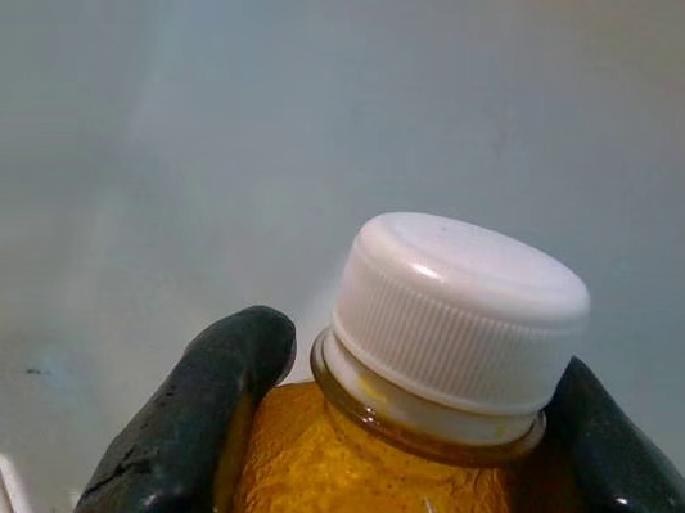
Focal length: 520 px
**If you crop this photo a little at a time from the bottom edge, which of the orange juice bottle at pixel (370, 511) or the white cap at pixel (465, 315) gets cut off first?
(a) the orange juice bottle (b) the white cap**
a

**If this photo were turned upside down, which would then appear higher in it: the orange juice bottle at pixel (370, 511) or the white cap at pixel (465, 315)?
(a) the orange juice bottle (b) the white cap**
a

